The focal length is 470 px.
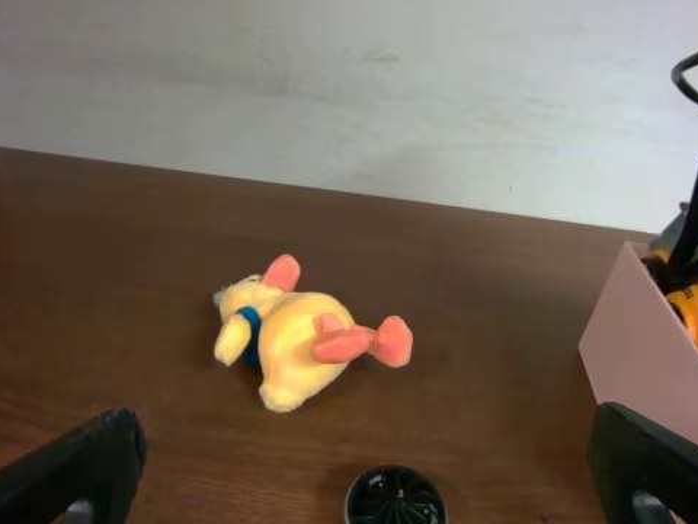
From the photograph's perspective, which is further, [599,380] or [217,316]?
[217,316]

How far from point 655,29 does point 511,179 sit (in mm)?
214

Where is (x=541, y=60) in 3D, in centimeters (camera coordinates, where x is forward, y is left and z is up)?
(51.6, -21.5, 22.4)

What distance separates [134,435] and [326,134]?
53.3 cm

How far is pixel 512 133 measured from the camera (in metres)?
0.561

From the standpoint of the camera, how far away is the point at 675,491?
0.225ft

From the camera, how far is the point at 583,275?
49.3cm

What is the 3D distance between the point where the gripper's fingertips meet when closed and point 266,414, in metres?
0.229

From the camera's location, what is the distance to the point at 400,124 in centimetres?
57.3

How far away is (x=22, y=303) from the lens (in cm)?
38.1

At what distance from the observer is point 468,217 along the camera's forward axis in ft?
1.943

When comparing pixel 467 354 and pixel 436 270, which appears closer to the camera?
pixel 467 354

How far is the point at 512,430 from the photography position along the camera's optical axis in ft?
1.020

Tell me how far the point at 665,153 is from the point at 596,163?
7.8 cm

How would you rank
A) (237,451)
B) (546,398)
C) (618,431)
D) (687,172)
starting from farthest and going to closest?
(687,172)
(546,398)
(237,451)
(618,431)

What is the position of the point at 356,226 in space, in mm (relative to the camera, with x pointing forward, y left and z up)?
(546, -10, 41)

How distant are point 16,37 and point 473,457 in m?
0.680

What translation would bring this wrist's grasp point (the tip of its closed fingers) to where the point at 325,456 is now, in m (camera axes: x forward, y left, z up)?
(0.189, 0.017, -0.083)

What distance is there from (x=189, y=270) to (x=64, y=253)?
4.72 inches

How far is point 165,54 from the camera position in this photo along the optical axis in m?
0.564

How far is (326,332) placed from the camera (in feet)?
0.957

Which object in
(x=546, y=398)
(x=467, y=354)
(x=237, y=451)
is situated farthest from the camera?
(x=467, y=354)

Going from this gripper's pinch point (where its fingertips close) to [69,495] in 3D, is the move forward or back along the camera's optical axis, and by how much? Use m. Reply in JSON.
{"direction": "back", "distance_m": 0.021}

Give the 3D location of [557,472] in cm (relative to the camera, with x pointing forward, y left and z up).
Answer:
(28.5, -12.9, -13.0)

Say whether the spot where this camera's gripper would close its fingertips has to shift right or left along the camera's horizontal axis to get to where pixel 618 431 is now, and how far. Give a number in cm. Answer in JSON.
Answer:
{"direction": "right", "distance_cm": 4.7}

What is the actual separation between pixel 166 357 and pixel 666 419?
1.040ft

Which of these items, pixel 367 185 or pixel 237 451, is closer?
pixel 237 451
